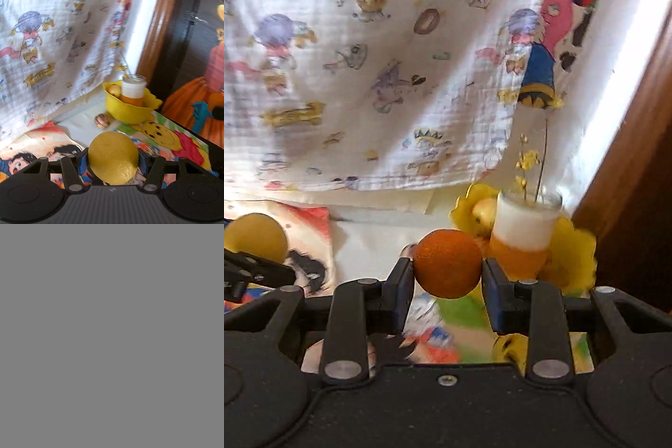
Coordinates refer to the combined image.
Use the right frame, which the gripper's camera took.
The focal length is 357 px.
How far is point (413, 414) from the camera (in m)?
0.05
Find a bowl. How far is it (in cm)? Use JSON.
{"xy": [574, 249], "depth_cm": 47.4}
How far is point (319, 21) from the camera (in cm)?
33.0
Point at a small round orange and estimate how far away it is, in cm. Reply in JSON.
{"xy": [447, 263], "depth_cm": 12.7}
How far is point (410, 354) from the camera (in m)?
0.34
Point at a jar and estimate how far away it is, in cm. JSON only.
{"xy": [527, 230], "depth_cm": 42.0}
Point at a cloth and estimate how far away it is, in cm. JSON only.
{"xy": [301, 21], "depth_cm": 32.1}
